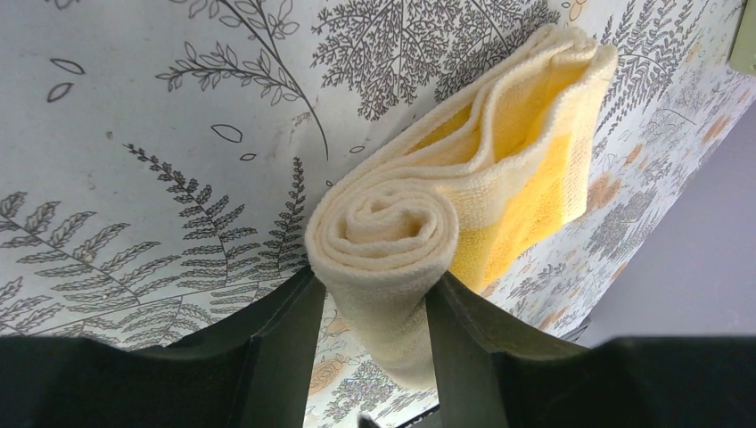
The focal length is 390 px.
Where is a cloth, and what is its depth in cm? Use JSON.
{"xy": [471, 187], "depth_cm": 13.7}
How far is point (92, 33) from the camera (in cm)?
7.2
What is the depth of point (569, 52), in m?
0.151
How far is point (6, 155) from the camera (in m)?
0.074
